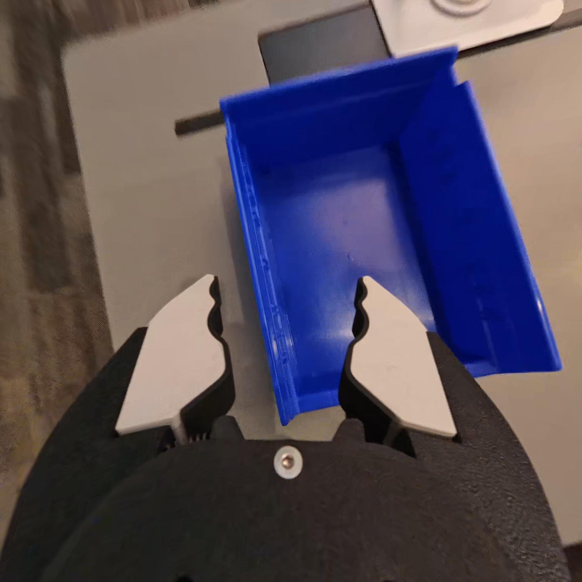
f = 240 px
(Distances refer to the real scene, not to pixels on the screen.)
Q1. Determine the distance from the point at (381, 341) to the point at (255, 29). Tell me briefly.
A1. 45.9 cm

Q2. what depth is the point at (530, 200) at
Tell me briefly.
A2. About 29.6 cm.

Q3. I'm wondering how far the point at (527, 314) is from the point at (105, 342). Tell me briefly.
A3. Around 131.3 cm.

